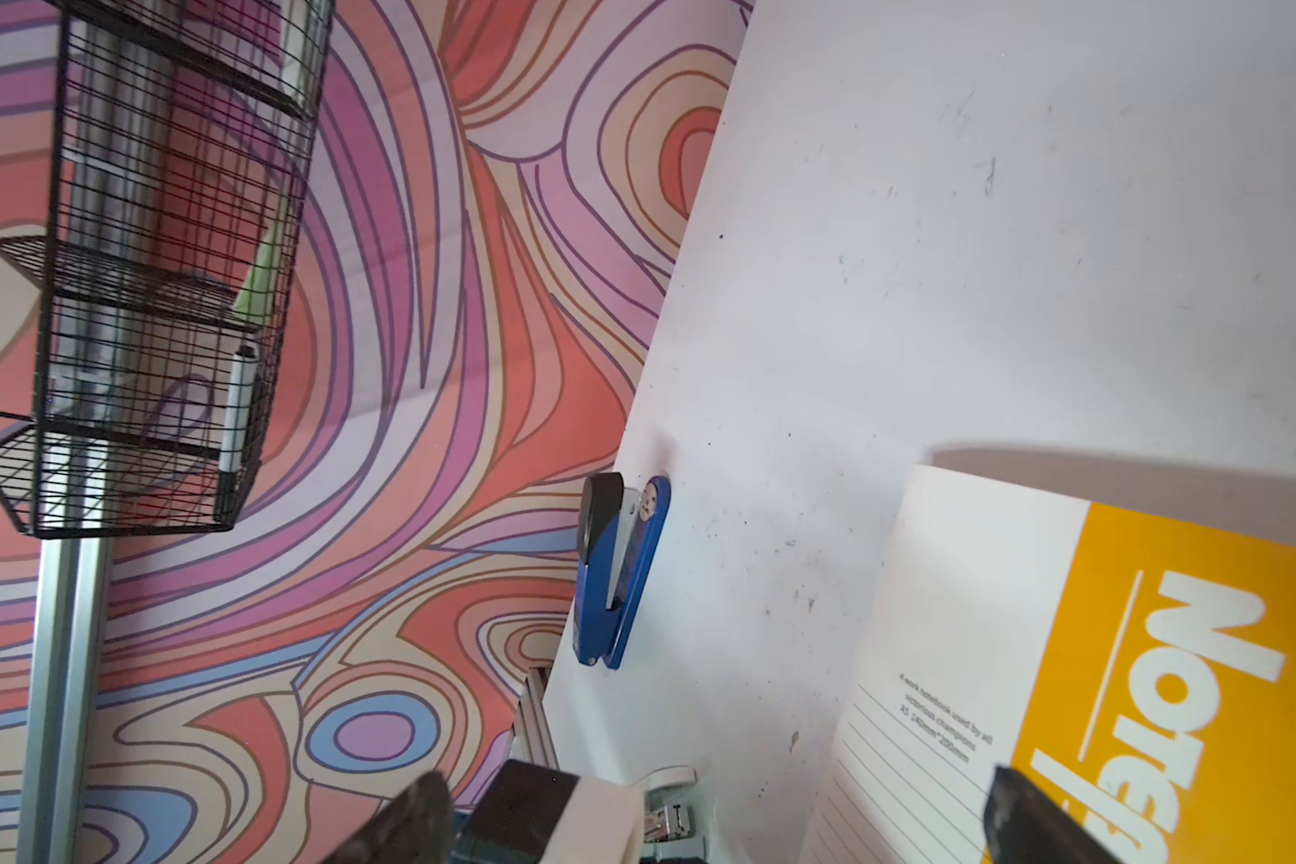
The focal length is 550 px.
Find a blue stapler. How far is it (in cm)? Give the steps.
Position in the image: (620, 515)
Edges: (607, 665), (627, 488)
Size in pixels = √((627 - 607)² + (665 - 488)²) = 178 px
True size ≈ 14.0 cm
Depth = focal length × true size / size in pixels = 550 × 14.0 / 178 = 43.3 cm
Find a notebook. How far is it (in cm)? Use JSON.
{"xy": [1170, 664], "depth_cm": 15.9}
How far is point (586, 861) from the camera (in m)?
0.150
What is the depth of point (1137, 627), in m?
0.167
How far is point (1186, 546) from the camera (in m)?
0.160
